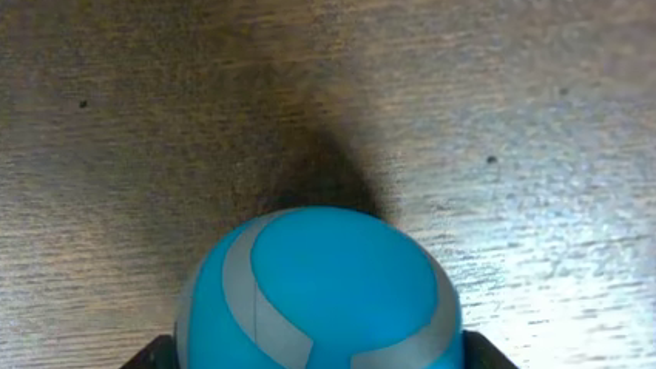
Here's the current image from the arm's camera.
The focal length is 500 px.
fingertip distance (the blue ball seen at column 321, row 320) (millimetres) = 20
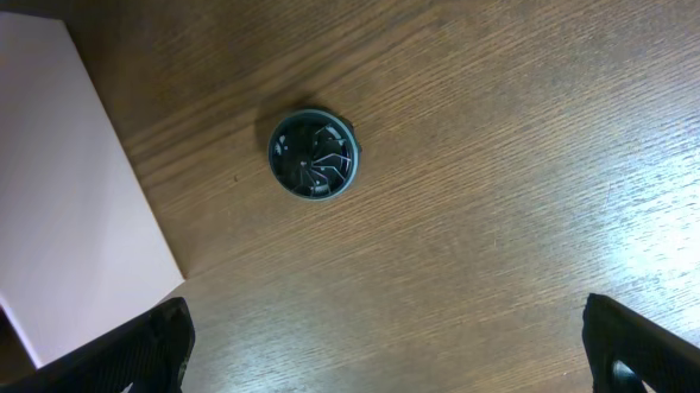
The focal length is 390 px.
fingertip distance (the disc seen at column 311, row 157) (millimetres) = 136
